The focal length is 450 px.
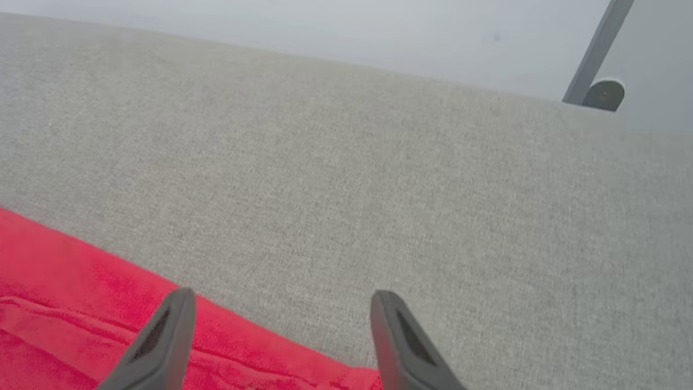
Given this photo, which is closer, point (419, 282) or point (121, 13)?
point (419, 282)

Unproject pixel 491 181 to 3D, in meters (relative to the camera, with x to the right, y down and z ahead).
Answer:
(0.097, -0.008, 0.323)

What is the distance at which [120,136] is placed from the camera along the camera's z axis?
327 millimetres

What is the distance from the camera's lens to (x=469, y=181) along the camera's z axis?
0.320 metres

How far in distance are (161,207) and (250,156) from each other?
0.241ft

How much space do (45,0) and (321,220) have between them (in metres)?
0.625

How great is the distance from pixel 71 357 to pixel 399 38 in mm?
541

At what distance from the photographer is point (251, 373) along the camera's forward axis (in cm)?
19.0

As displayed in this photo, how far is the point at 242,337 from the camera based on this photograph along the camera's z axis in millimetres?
207

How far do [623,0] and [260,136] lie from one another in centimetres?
44.4

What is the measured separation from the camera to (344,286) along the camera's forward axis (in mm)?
254

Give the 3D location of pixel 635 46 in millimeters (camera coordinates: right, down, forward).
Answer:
(350, -180, 610)

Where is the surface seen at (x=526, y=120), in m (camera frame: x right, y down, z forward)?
(0.140, -0.057, 0.383)

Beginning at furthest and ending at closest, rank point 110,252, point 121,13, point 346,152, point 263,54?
point 121,13 → point 263,54 → point 346,152 → point 110,252

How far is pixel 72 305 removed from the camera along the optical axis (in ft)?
0.703

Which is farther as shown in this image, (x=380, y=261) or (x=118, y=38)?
(x=118, y=38)

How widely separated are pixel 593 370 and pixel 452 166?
149 millimetres

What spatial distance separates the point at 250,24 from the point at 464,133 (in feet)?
1.300

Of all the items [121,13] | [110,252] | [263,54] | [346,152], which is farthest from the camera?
[121,13]

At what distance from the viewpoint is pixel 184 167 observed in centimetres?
30.6

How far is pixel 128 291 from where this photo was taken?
0.225m

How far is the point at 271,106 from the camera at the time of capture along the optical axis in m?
0.364

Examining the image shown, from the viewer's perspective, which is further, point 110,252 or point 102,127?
point 102,127
